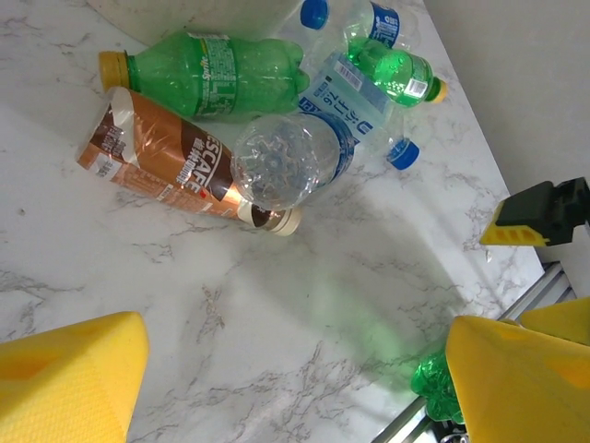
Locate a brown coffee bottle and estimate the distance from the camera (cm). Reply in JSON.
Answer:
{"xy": [161, 152], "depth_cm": 22.4}

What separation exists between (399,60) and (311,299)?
0.278 metres

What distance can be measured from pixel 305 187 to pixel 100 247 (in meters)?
0.144

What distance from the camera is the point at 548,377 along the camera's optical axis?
0.208ft

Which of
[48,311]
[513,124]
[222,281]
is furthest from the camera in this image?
[513,124]

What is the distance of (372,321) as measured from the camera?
0.350m

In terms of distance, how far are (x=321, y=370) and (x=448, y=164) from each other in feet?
1.120

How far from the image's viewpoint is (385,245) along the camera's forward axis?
389 millimetres

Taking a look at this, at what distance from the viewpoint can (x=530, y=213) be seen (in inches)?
10.55

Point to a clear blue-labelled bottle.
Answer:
(295, 157)

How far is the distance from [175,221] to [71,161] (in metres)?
0.081

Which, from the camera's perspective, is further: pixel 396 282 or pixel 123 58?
pixel 396 282

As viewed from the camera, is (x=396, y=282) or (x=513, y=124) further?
(x=513, y=124)

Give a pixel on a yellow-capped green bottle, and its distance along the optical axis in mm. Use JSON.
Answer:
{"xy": [217, 75], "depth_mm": 266}

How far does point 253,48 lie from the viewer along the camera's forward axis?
287 millimetres

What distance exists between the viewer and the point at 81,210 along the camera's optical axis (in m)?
0.242

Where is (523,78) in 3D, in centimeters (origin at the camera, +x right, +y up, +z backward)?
(36.8, 22.6, -57.3)

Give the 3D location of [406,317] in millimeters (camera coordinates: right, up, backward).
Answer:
(117, -101, -376)

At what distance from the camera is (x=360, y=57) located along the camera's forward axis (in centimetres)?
38.6

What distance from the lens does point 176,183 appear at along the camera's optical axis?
23.4 centimetres
